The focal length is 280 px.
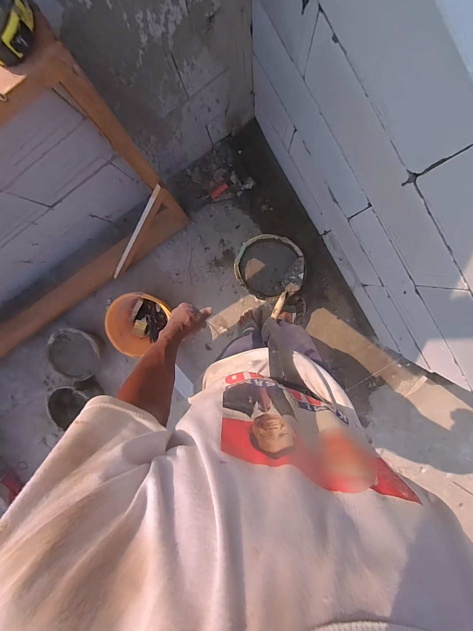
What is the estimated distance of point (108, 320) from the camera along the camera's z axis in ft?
4.14

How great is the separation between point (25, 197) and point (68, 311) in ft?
2.20

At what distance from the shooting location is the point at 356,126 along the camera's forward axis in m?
0.60

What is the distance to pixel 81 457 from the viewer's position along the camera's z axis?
25.8 cm

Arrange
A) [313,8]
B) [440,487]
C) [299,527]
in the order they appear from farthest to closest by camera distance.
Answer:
[440,487] → [313,8] → [299,527]

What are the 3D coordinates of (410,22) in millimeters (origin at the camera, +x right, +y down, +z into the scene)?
(229, -386, 373)

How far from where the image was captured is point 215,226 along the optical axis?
1338 mm

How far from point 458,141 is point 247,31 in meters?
0.78

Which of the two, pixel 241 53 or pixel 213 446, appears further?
pixel 241 53

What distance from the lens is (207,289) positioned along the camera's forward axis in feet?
4.55

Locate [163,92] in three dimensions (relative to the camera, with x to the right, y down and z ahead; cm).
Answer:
(-21.1, -64.3, 81.6)

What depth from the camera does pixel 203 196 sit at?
130.2cm

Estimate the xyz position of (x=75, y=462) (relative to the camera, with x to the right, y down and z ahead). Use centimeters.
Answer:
(-14.3, 13.1, 25.1)

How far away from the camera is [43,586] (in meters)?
0.15

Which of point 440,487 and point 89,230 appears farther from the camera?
point 440,487

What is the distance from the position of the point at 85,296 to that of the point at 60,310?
138mm

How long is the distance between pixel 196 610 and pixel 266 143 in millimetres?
1394

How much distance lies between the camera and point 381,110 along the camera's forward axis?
509 millimetres

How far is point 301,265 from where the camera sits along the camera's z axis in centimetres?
116.0

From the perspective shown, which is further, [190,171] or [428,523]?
[190,171]

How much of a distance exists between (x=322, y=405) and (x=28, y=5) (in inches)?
30.10

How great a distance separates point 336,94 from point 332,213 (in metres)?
0.45

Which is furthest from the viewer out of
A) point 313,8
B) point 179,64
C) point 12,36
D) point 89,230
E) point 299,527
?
point 89,230
